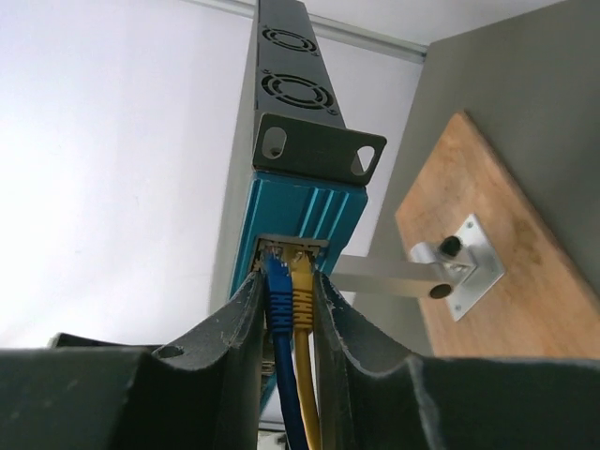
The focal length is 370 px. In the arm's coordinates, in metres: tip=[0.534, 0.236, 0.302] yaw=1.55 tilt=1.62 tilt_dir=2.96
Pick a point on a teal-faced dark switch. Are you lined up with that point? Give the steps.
Teal-faced dark switch: pixel (305, 211)
Spot straight below the gripper: (290, 277)
Offset right in the image ≈ 0.027 m
Offset up in the image ≈ 0.011 m
Image right, in the arm's axes = (cos(yaw), sin(yaw)) = (cos(1.55), sin(1.55)) = (0.021, 1.000)
Image up, in the arm's axes = (-sin(yaw), cos(yaw)) = (-1.000, 0.021)
Move = offset right × image right + offset up × image up = 0.027 × (0.021, 1.000) + 0.011 × (-1.000, 0.021) = (-0.010, 0.027) m
New position = tip + move = (0.534, 0.236) + (-0.010, 0.027) = (0.524, 0.263) m
Distance to move = √((-0.010)² + 0.027²) = 0.029 m
Lined up (within 0.02 m)? 0.029 ≥ 0.02, so no
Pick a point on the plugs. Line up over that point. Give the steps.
Plugs: pixel (300, 295)
Spot straight below the gripper: (290, 277)
Offset right in the image ≈ 0.005 m
Offset up in the image ≈ -0.013 m
Image right, in the arm's axes = (cos(yaw), sin(yaw)) = (cos(1.55), sin(1.55)) = (0.021, 1.000)
Image up, in the arm's axes = (-sin(yaw), cos(yaw)) = (-1.000, 0.021)
Move = offset right × image right + offset up × image up = 0.005 × (0.021, 1.000) + (-0.013) × (-1.000, 0.021) = (0.013, 0.005) m
New position = tip + move = (0.534, 0.236) + (0.013, 0.005) = (0.547, 0.241) m
Distance to move = √(0.013² + 0.005²) = 0.014 m
Lined up before the move (within 0.02 m)? 0.014 < 0.02, so yes
